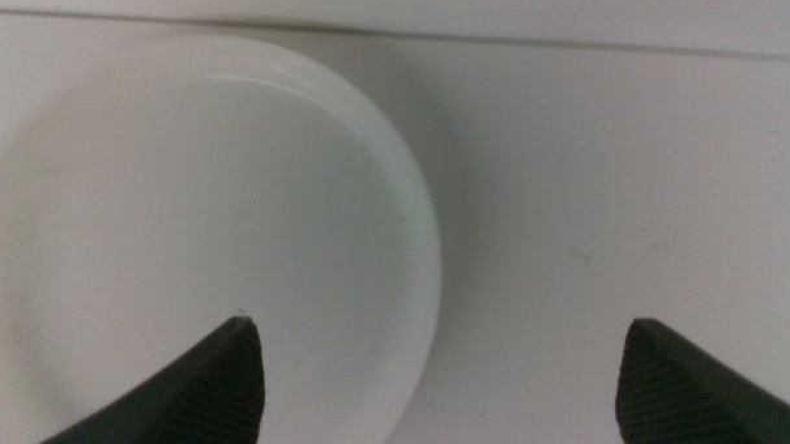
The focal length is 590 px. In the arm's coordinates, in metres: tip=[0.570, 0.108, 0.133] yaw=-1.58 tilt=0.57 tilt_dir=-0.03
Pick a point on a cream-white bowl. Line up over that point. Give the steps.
Cream-white bowl: pixel (209, 229)
Spot straight below the gripper: (416, 356)
Error right in the picture ≈ -0.088 m
Error up in the picture ≈ 0.052 m
Picture right, in the arm's axes = (cos(yaw), sin(yaw)) = (cos(-1.58), sin(-1.58)) = (-0.009, -1.000)
Picture up, in the arm's axes = (-sin(yaw), cos(yaw)) = (1.000, -0.009)
Move = error right × picture right + error up × picture up = -0.088 × (-0.009, -1.000) + 0.052 × (1.000, -0.009) = (0.053, 0.088) m
Goal = tip + move = (0.570, 0.108) + (0.053, 0.088) = (0.623, 0.196) m
Length of the move = √(0.053² + 0.088²) = 0.103 m
Lined up to begin with (within 0.02 m)? 0.103 ≥ 0.02, so no
